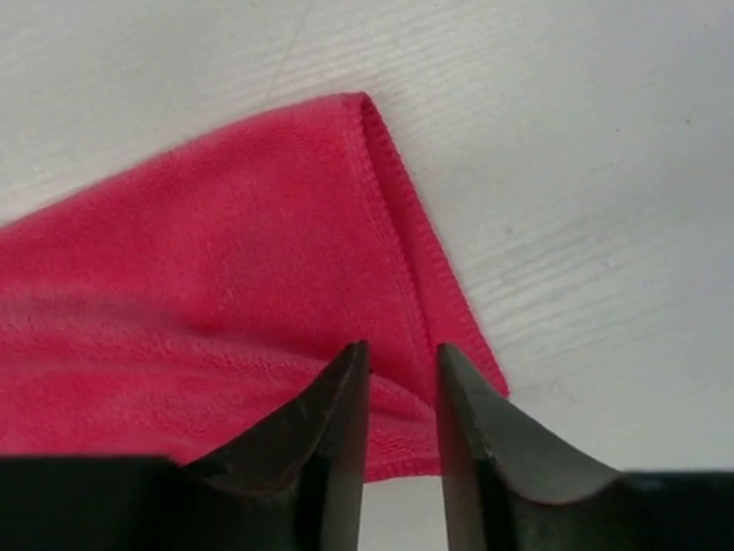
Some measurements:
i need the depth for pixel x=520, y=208 22cm.
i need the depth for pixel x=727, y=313 22cm.
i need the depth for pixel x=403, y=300 22cm.
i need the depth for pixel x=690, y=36 20cm.
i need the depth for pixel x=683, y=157 21cm.
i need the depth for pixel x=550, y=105 21cm.
